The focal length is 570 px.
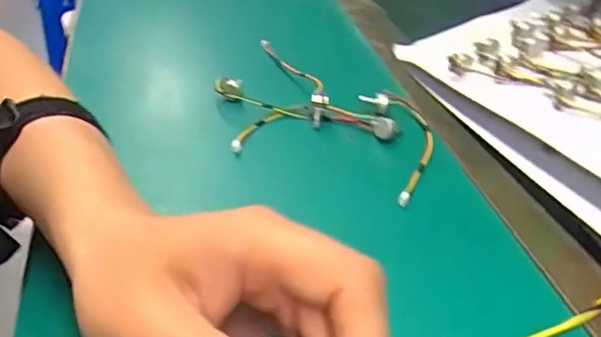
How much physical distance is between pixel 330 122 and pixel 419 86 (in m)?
0.106

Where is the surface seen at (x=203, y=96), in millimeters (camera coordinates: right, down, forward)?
(-150, -111, 881)

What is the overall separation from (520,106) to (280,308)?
0.322 metres

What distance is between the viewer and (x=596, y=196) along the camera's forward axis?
0.359 metres

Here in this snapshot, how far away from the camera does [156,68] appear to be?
0.887 metres

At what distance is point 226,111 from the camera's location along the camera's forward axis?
0.861 meters

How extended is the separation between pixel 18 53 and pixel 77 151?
113 mm

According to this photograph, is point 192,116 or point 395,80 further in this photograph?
point 192,116

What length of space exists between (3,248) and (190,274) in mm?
164

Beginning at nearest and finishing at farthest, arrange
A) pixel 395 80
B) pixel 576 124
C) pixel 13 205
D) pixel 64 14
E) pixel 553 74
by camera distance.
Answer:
pixel 13 205
pixel 576 124
pixel 553 74
pixel 395 80
pixel 64 14

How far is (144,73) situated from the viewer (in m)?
0.896

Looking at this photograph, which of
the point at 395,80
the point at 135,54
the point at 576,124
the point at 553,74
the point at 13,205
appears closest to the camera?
the point at 13,205

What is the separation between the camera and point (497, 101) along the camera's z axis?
1.518 ft

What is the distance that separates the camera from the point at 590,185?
0.362 meters

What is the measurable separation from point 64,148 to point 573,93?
34.5cm

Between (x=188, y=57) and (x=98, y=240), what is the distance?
0.689 m

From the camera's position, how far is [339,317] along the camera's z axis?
0.168 m

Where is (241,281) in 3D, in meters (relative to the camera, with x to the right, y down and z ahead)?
(-0.019, 0.037, 0.187)

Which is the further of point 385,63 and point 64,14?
point 64,14

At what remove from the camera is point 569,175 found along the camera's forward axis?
37.7 centimetres

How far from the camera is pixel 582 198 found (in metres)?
0.367

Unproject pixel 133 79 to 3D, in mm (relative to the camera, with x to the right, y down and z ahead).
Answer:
(-264, -141, 900)

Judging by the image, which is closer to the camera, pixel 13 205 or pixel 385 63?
pixel 13 205
